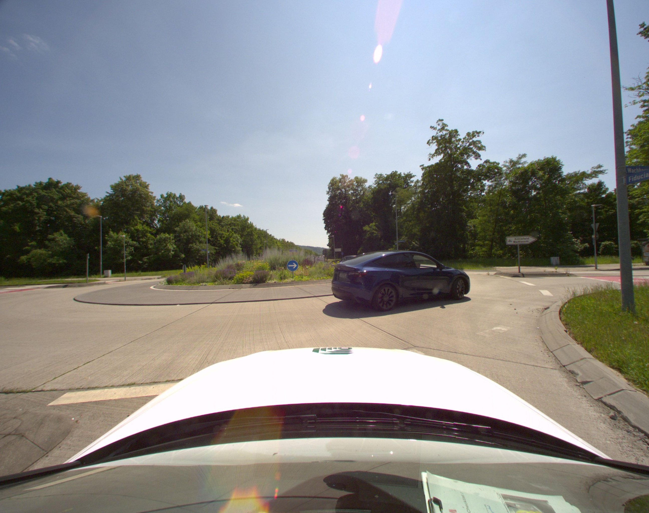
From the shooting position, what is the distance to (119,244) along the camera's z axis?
126 ft

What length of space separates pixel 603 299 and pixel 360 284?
18.7 ft

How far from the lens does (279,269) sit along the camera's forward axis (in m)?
15.0

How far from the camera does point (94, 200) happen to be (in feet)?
152

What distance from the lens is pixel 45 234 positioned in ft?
141

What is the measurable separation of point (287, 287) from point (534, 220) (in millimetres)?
30631

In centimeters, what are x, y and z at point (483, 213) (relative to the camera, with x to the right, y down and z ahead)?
(2290, -610, 3594)

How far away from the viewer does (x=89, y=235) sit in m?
40.7

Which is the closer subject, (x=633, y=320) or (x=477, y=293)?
(x=633, y=320)

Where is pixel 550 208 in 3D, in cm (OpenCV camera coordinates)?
(2542, -531, 2791)

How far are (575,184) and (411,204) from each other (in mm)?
24744

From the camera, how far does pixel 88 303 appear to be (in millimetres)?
9049

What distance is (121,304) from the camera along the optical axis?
27.2 ft

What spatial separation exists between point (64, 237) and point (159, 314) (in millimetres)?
48509

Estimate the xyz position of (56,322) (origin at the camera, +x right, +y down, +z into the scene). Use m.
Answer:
(-7.03, 1.72, 6.26)

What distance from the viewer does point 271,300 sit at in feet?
26.8

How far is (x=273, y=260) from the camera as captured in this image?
15.9 m

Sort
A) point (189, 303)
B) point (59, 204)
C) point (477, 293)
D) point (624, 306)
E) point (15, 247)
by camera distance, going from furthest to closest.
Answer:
point (59, 204) → point (15, 247) → point (477, 293) → point (189, 303) → point (624, 306)

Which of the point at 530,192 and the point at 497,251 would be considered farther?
the point at 497,251

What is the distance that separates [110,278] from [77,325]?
36424 mm

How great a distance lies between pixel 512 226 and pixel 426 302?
3027cm

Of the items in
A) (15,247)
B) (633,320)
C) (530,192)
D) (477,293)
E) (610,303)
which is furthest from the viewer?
(15,247)

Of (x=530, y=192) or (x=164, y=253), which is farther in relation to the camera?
(x=164, y=253)
